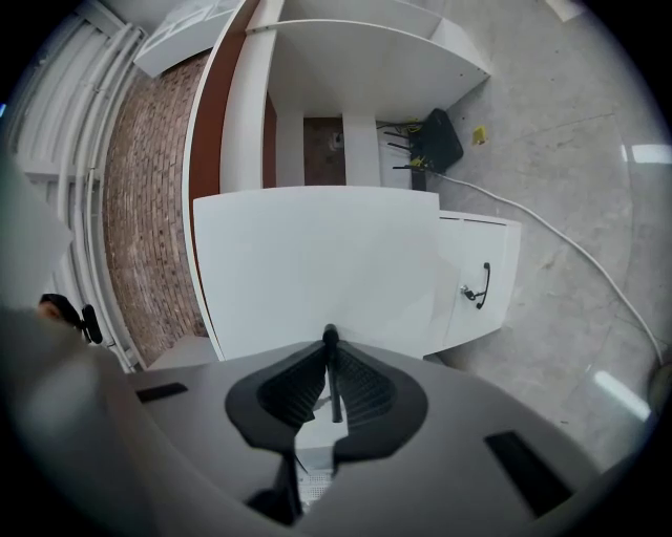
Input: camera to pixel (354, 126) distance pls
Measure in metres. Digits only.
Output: 0.562
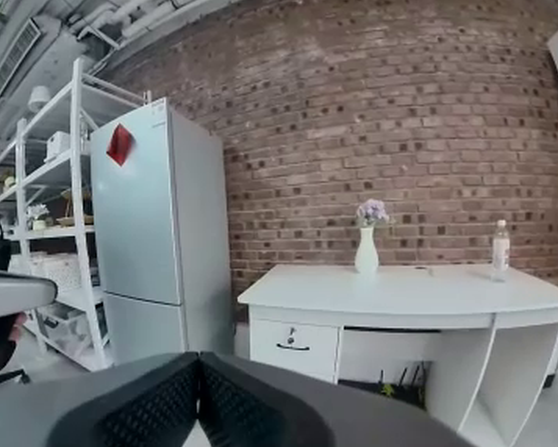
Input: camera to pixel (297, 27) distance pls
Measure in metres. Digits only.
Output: 1.257
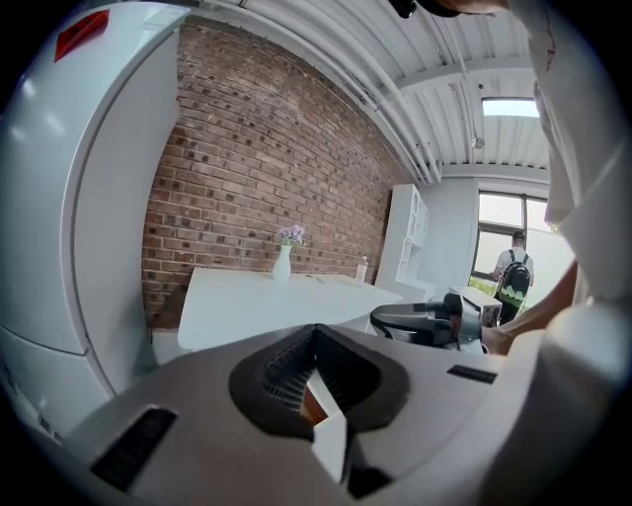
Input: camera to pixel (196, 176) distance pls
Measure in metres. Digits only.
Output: 0.594
